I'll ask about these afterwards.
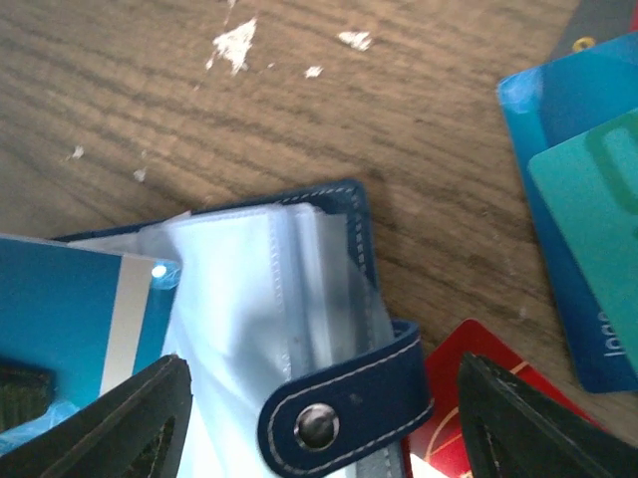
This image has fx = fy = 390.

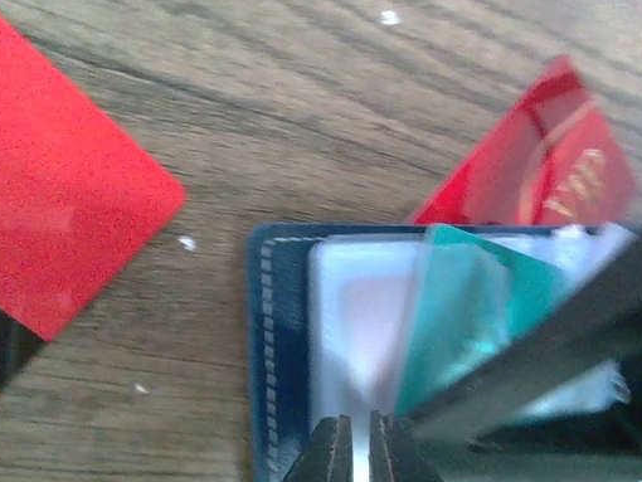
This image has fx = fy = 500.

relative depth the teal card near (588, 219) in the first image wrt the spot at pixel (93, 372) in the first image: -0.028 metres.
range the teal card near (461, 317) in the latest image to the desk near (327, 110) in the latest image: 0.056 metres.
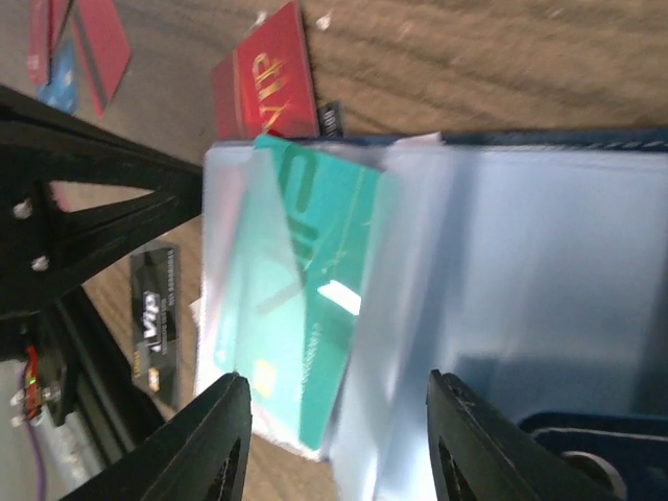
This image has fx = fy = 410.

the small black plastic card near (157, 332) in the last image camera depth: 0.213 metres.
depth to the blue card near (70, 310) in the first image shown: 0.112 metres.
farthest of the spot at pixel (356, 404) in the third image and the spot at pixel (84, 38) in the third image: The spot at pixel (84, 38) in the third image.
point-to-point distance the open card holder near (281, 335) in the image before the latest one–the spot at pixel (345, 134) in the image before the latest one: 0.049 metres.
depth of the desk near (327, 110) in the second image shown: 0.114 metres.
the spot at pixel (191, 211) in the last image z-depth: 0.164 metres.
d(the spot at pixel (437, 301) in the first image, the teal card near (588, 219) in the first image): 0.044 metres.
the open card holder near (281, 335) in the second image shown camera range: 0.101 metres.
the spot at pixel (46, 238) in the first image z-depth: 0.160 metres.
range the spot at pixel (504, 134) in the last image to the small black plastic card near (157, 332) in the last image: 0.191 metres.
